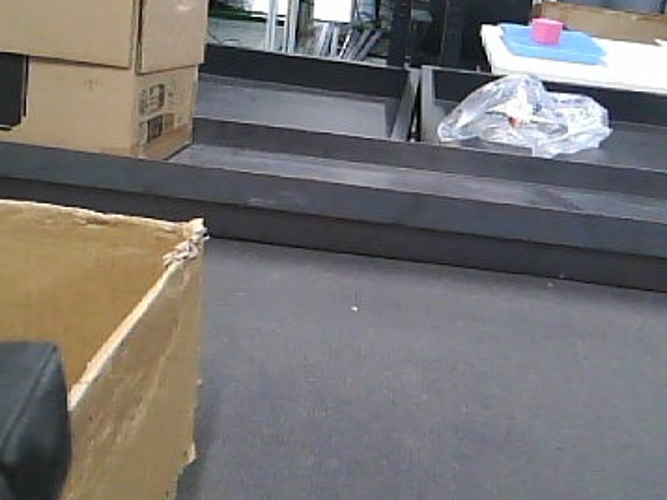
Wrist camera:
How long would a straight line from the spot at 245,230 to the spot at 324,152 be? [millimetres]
273
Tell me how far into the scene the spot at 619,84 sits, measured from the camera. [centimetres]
191.0
